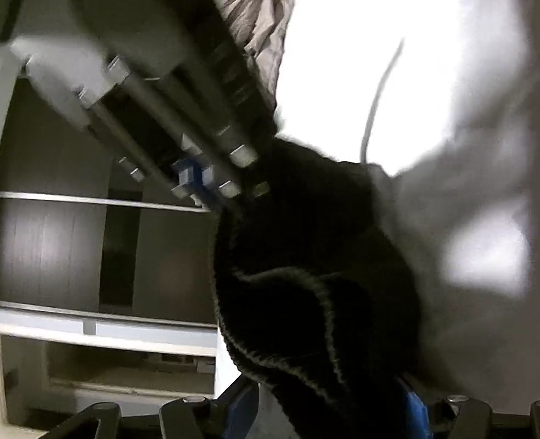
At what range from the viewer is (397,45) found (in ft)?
0.806

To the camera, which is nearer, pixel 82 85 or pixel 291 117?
pixel 82 85

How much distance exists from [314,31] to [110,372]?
13.109 ft

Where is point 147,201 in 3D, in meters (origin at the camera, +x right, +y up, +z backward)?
(-0.837, 0.139, -2.725)

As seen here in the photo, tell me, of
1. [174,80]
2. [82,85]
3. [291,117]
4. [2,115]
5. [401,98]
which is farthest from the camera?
[2,115]

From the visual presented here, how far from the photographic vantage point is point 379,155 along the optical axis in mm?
252

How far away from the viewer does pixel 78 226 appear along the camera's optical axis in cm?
264.2

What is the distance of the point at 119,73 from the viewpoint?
12.4 centimetres

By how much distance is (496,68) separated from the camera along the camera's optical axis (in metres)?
0.152

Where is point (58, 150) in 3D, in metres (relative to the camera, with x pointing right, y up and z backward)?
(-1.512, 0.540, -2.631)

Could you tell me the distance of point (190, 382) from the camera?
3837 millimetres

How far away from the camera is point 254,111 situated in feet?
0.436

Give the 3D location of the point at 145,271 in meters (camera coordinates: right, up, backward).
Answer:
(-0.865, -0.332, -2.716)

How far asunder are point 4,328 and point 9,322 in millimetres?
77

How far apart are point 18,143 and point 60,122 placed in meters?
0.360

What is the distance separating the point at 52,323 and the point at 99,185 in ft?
3.303

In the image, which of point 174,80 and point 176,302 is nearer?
point 174,80

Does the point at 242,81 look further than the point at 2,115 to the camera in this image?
No

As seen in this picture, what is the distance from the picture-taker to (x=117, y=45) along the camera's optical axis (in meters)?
0.112

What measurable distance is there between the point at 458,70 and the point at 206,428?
187 millimetres

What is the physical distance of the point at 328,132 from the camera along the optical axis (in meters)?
0.379

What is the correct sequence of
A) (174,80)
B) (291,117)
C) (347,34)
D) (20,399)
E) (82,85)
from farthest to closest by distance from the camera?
(20,399) → (291,117) → (347,34) → (82,85) → (174,80)

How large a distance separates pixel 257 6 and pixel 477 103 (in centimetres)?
96.8
